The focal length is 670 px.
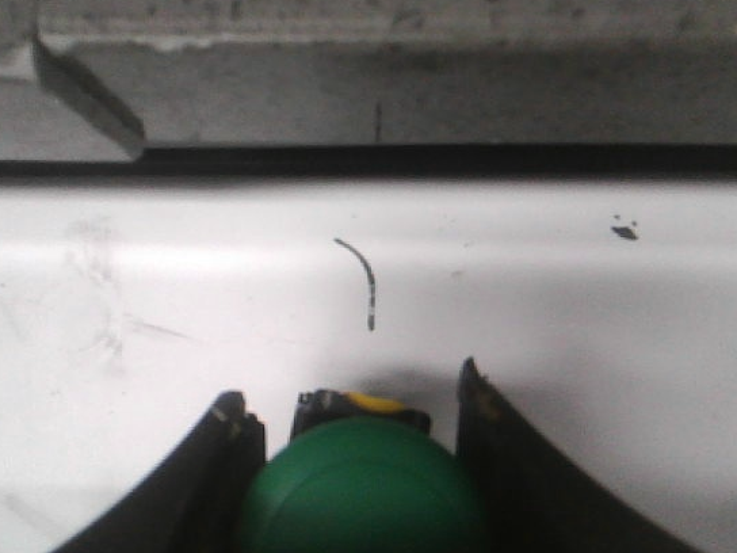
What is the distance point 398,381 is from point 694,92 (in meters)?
0.103

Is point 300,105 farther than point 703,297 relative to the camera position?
No

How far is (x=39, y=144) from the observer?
130mm

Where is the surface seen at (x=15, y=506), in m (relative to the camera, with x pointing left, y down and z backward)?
(0.095, 0.062, -0.181)

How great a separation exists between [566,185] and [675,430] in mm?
70

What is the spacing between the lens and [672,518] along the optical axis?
0.175 m

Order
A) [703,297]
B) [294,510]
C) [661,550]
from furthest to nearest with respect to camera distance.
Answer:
[703,297] > [294,510] > [661,550]

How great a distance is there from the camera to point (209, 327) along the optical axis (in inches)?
7.41

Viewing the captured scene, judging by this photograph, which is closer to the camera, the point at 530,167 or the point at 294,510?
the point at 294,510

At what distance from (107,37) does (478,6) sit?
0.177 feet

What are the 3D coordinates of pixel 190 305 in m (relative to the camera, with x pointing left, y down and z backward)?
(0.051, 0.008, -0.189)

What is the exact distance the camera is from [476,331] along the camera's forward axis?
183mm

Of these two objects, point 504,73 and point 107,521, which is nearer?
point 107,521

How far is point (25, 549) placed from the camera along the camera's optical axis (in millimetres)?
177

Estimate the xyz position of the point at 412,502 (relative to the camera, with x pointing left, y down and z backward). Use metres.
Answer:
(-0.006, 0.030, -0.091)

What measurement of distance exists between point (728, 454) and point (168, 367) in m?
0.149

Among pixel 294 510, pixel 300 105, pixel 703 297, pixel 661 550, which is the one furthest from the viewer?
pixel 703 297

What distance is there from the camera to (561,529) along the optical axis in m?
0.073

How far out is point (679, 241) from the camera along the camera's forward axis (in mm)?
184

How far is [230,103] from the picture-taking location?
116 mm

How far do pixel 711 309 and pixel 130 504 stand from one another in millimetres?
157

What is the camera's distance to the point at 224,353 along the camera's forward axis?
0.613 feet

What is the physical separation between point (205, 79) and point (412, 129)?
41 millimetres
